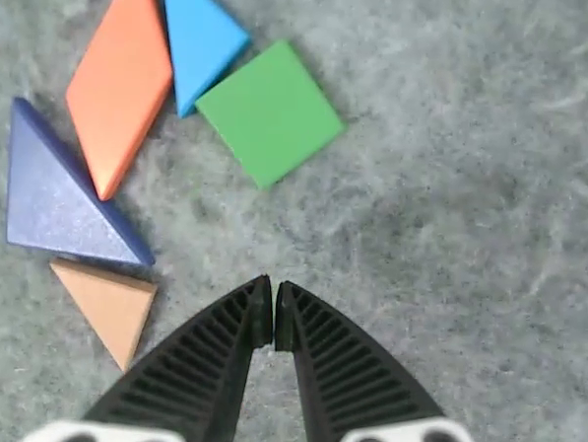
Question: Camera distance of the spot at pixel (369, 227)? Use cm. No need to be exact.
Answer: 16 centimeters.

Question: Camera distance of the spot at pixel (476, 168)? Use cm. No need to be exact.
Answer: 16 centimeters.

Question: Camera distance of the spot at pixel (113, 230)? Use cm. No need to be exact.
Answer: 15 centimeters.

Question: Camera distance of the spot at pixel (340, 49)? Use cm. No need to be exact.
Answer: 15 centimeters.

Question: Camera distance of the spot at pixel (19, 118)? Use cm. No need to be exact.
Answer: 14 centimeters.

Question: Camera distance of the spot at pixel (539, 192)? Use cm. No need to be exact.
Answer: 16 centimeters.

